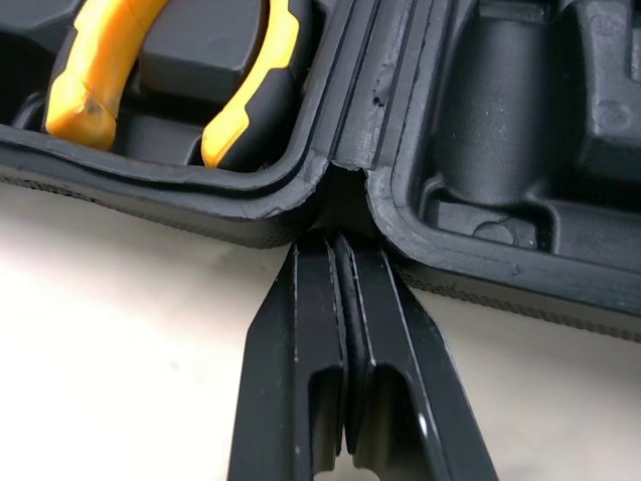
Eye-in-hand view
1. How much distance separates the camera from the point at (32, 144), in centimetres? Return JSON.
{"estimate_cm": 8.0}
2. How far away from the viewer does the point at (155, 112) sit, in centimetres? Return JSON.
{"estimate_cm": 10.6}
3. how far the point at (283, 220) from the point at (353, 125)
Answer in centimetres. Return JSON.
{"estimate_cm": 2.4}
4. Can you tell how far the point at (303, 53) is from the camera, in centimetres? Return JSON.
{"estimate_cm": 9.4}
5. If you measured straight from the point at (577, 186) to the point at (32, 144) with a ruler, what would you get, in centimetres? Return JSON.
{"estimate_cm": 11.6}
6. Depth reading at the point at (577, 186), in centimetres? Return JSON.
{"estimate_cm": 8.6}
